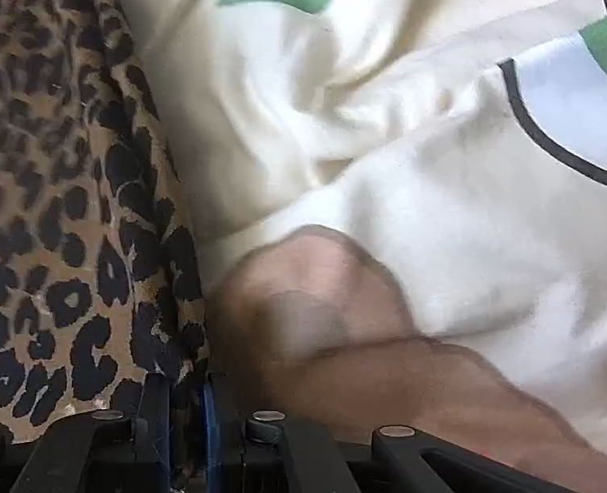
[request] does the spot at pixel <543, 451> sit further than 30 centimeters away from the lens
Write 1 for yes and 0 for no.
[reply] 0
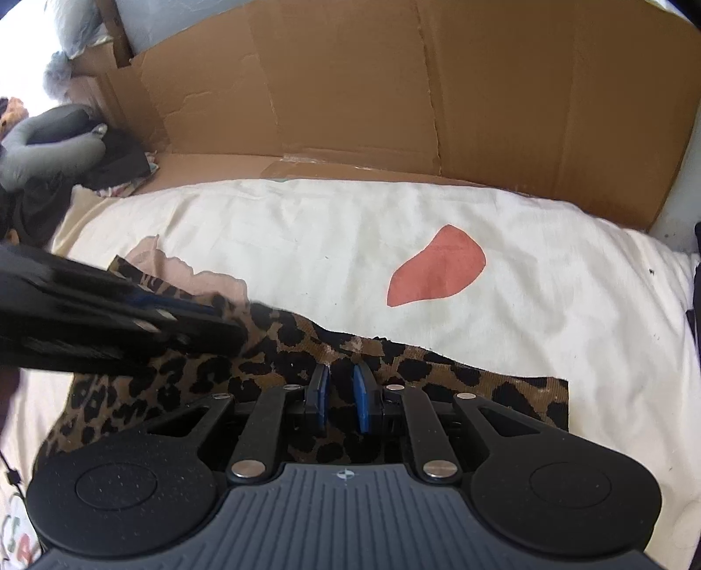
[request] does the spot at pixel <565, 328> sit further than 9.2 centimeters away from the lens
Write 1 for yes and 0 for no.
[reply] 1
